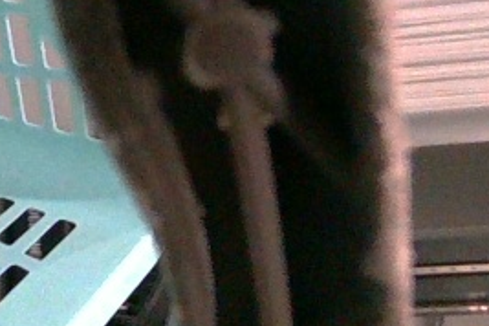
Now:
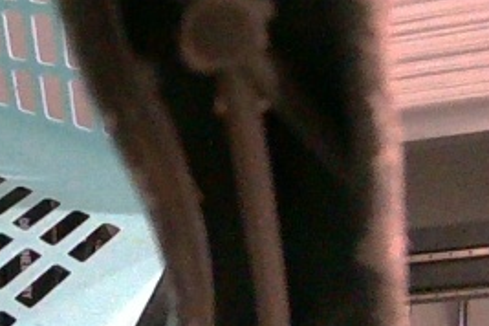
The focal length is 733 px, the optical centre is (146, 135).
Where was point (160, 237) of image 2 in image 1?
moved
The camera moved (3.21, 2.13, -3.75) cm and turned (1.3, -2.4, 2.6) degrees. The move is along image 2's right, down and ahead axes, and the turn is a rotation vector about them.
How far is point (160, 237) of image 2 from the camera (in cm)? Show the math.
Match in image 1: it moved, so can't triangulate
Depth by eye ≈ 7.6 cm
